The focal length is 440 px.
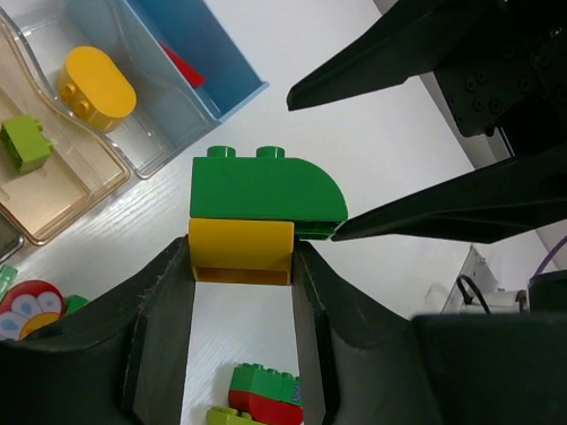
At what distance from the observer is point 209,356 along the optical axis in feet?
1.235

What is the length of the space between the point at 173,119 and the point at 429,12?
258mm

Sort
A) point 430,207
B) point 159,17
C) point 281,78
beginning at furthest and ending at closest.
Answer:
1. point 281,78
2. point 159,17
3. point 430,207

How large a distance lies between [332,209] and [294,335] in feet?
1.073

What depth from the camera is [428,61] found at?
202 millimetres

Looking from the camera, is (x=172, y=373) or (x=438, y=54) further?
(x=438, y=54)

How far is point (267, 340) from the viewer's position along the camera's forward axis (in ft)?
1.366

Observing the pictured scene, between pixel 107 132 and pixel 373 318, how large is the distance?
337 millimetres

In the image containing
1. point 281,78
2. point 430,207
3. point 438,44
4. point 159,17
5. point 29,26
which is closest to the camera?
point 430,207

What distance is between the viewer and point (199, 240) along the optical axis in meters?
0.133

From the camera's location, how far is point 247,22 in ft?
1.644

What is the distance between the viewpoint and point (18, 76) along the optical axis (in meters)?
0.328

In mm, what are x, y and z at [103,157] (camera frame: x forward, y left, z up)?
(356, 148, 45)

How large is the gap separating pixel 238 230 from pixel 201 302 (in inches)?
10.52

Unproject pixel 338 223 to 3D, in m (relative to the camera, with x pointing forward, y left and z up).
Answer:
(0.135, -0.016, -0.003)

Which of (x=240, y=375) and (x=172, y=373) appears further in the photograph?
(x=240, y=375)

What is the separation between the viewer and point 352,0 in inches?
25.65

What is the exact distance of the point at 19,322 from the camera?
26.8cm

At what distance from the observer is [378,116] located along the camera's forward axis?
2.024ft

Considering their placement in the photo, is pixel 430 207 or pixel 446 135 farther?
pixel 446 135

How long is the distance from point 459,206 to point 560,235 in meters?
0.782

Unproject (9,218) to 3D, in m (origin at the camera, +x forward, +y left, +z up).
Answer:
(0.249, 0.159, -0.004)

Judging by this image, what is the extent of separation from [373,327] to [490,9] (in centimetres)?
15.6
